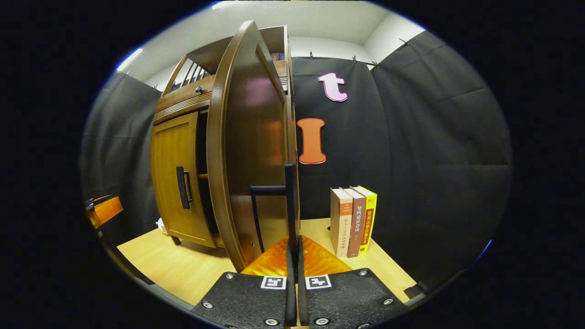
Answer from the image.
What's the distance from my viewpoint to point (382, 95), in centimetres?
about 86cm
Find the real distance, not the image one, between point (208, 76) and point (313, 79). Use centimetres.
about 80cm
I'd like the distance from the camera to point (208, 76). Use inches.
about 15in
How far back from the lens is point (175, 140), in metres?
about 0.38m
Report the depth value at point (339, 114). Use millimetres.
about 905mm
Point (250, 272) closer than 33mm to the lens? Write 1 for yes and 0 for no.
0
